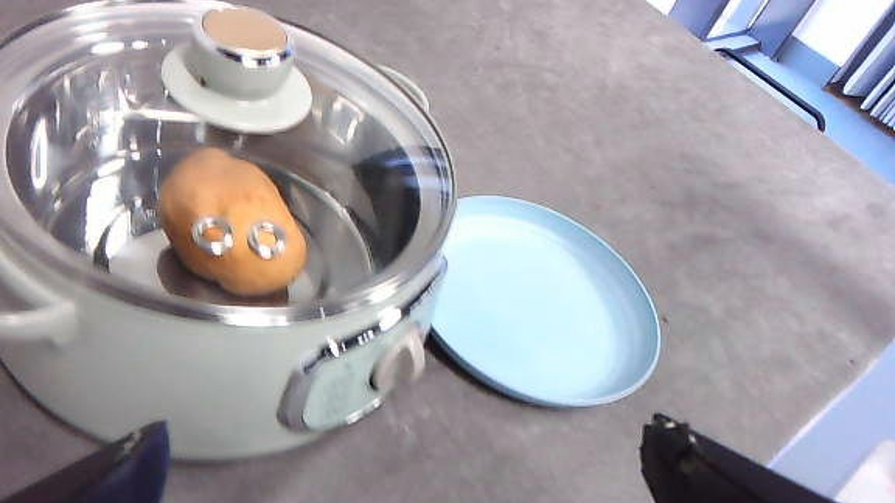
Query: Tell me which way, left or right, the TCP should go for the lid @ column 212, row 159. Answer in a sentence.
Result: To bring the tool in line with the lid @ column 212, row 159, nudge it left.
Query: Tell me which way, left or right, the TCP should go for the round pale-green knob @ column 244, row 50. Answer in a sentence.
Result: To bring the tool in line with the round pale-green knob @ column 244, row 50, nudge it left.
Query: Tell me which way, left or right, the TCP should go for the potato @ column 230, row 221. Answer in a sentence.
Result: To bring the tool in line with the potato @ column 230, row 221, nudge it left.
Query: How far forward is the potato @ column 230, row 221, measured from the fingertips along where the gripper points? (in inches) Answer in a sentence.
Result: To be level with the potato @ column 230, row 221, the gripper must still advance 9.7 inches.
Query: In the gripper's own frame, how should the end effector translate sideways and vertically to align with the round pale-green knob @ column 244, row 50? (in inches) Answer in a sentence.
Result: The sideways and vertical offset from the gripper's axis to the round pale-green knob @ column 244, row 50 is 2.9 inches to the left and 2.6 inches up.
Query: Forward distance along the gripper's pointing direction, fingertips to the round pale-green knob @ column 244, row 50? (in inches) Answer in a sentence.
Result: In the gripper's forward direction, the gap from the tips to the round pale-green knob @ column 244, row 50 measures 8.6 inches.
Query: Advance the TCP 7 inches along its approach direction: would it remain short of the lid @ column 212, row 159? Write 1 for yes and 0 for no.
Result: 1
